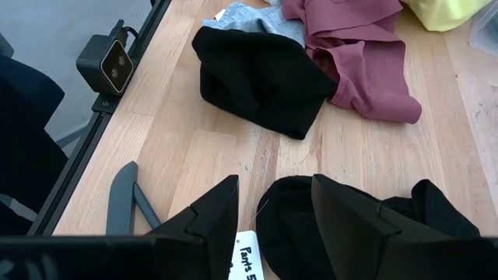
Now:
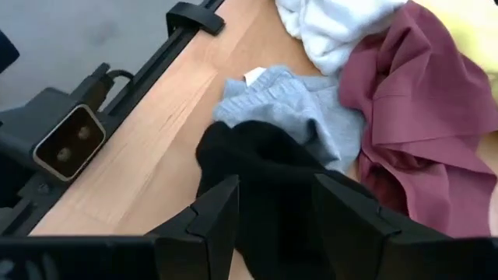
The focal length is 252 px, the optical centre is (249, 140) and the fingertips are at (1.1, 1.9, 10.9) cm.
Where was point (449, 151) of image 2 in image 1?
[366, 31]
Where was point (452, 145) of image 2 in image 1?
[369, 28]
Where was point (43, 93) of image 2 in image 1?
[93, 38]
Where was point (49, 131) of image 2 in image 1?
[104, 54]
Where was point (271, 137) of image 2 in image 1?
[240, 34]
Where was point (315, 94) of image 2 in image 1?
[267, 16]
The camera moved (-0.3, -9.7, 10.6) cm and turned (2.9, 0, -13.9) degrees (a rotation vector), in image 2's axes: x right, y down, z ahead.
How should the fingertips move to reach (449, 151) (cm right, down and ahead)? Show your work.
Match in image 1: (366, 31)
Lens distortion: small
With the camera's turn undone = (366, 31) rotated by (-2.9, 0, 13.9) degrees = (385, 76)
Shift in y = 76 - 151 = -75 px
Pixels from centre = 76 - 140 = -64 px
Depth = (focal length · move down - pixels from centre · move ahead) / shift = (252 · (-9.7) - (-64) · 10.6) / (-75) = (-2444.4 - (-678.4)) / (-75) = -1766 / (-75) = 23.5 cm
Right of the camera ≈ 18.9 cm
Down from the camera ≈ 1.0 cm
Offset = (right, down, depth) - fingertips = (18.9, 1.0, 23.5) - (1.1, 1.9, 10.9) = (17.8, -0.9, 12.6) cm
Is that point where the fingertips would close? no
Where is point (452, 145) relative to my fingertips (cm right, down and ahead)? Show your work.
Match in image 1: (369, 28)
Lens distortion: small
With the camera's turn undone = (369, 28) rotated by (-2.9, 0, 13.9) degrees = (388, 74)
Shift in y = 74 - 145 = -71 px
Pixels from centre = 74 - 140 = -66 px
Depth = (focal length · move down - pixels from centre · move ahead) / shift = (252 · (-9.7) - (-66) · 10.6) / (-71) = (-2444.4 - (-699.6)) / (-71) = -1744.8 / (-71) = 24.6 cm
Right of the camera ≈ 20.1 cm
Down from the camera ≈ 0.4 cm
Offset = (right, down, depth) - fingertips = (20.1, 0.4, 24.6) - (1.1, 1.9, 10.9) = (19.0, -1.5, 13.7) cm
Is that point where the fingertips would close? no
